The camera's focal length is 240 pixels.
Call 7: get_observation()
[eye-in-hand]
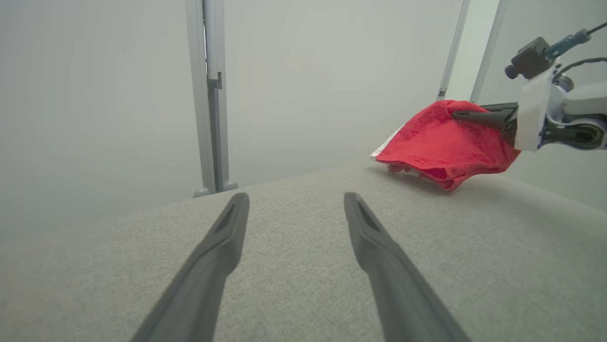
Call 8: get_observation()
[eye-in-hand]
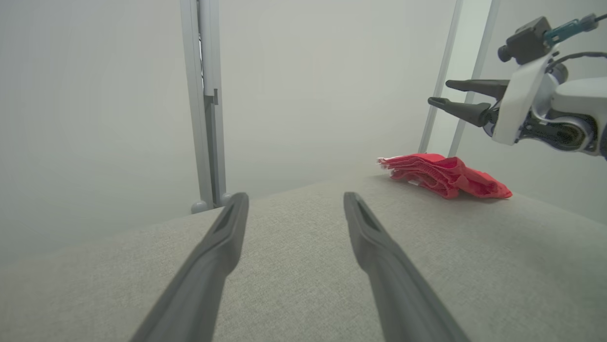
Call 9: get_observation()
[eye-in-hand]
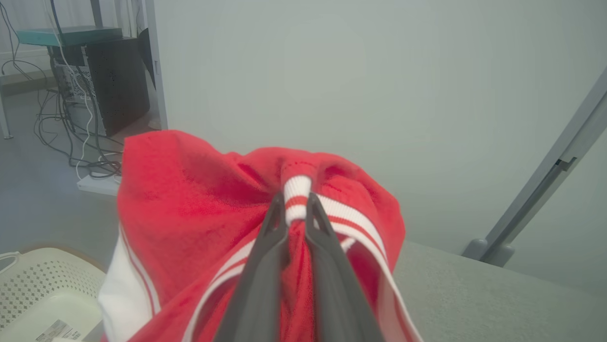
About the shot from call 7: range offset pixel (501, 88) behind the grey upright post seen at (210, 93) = 43cm
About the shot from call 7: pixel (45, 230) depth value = 41cm
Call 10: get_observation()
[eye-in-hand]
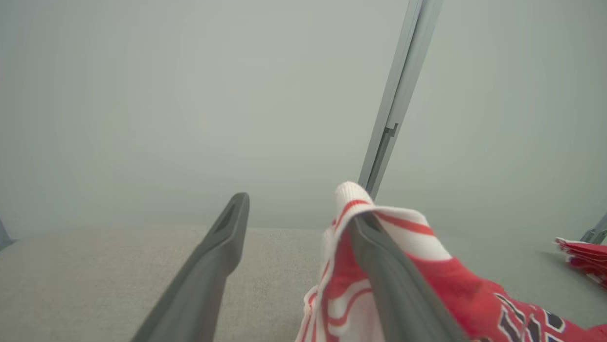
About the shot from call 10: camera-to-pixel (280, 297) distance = 25cm
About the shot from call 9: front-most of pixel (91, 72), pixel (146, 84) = pixel (91, 72)
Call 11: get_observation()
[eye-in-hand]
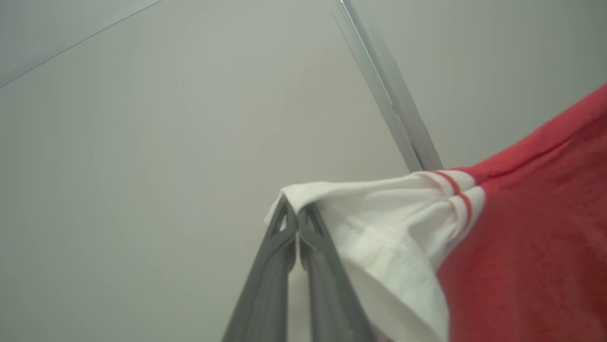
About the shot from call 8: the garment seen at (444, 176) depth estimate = 36cm
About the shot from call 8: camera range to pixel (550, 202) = 84cm
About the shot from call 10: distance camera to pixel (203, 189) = 60cm
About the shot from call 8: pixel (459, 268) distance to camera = 22cm
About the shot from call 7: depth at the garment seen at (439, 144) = 37cm
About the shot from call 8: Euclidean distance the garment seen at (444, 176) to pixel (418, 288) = 35cm
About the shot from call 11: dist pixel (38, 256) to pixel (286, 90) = 56cm
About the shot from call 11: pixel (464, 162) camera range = 52cm
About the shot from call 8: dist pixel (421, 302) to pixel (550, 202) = 117cm
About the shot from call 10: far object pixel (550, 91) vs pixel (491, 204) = pixel (491, 204)
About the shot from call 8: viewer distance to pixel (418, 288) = 6cm
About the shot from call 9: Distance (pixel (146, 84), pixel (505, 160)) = 196cm
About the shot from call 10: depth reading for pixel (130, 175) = 56cm
